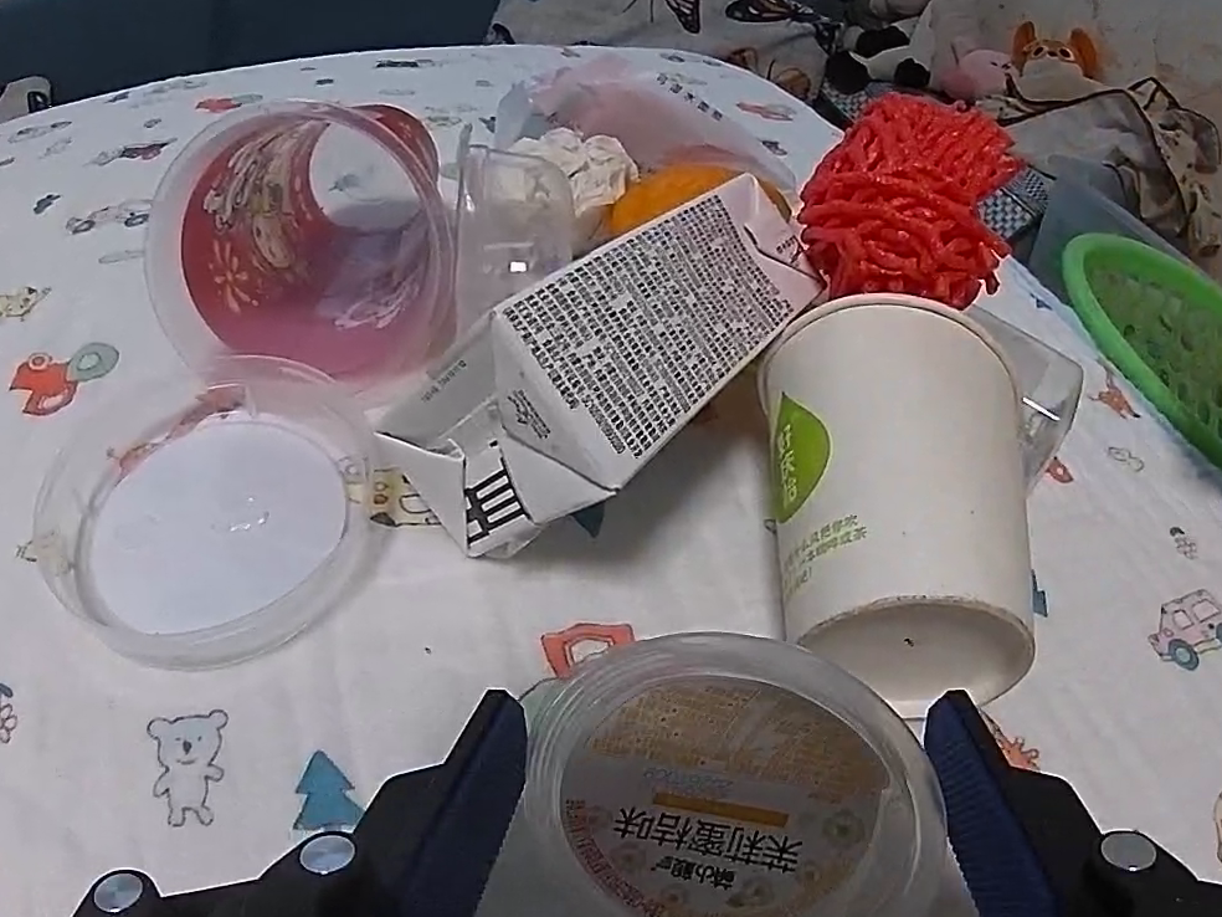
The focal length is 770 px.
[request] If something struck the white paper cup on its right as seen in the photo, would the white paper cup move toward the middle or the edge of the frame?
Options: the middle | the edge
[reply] the middle
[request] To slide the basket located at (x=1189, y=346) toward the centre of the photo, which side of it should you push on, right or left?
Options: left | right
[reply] right
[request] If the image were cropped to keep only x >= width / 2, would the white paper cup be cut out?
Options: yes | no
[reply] no
